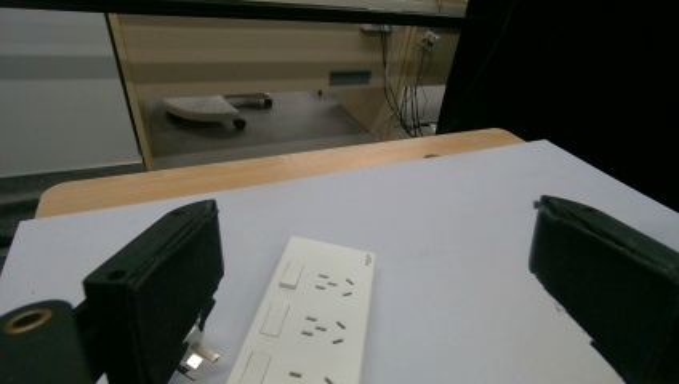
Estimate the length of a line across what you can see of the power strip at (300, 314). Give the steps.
Actual span ~ 8.4 cm
Endpoints: (257, 309), (366, 323)
Apparent span = sqrt((366 - 257)**2 + (323 - 309)**2) = 110 px
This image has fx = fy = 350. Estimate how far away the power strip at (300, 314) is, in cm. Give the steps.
Depth = focal length * actual span / apparent span = 350 * 8.4 / 110 = 26.7 cm
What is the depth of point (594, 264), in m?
0.07
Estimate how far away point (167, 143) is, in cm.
165.1
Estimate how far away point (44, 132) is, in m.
1.14
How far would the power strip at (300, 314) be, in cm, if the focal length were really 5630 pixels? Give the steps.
Depth = focal length * actual span / apparent span = 5630 * 8.4 / 110 = 429.9 cm
